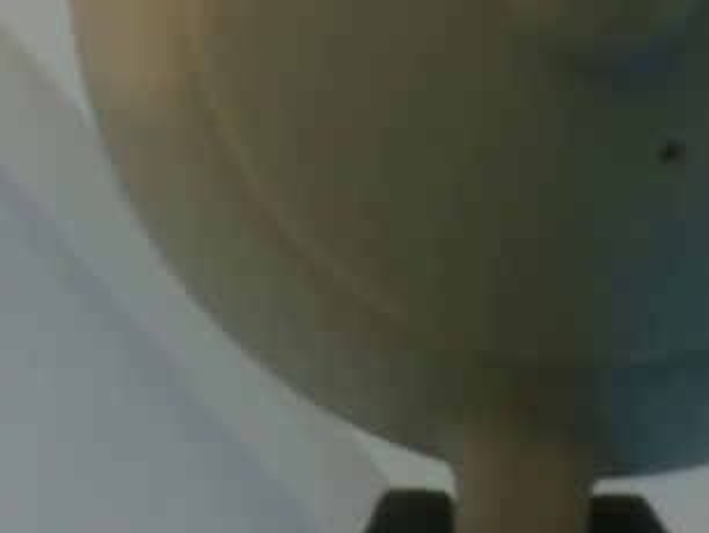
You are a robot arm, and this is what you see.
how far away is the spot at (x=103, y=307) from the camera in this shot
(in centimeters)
About 34.5 centimeters.
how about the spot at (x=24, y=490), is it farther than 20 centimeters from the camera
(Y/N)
Y.
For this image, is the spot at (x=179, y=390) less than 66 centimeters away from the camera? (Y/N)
Y.
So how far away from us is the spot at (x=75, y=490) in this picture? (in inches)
About 14.0 inches.
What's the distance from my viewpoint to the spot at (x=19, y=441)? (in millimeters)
About 348 millimeters.
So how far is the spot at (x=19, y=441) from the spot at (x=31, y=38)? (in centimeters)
About 10.0 centimeters.
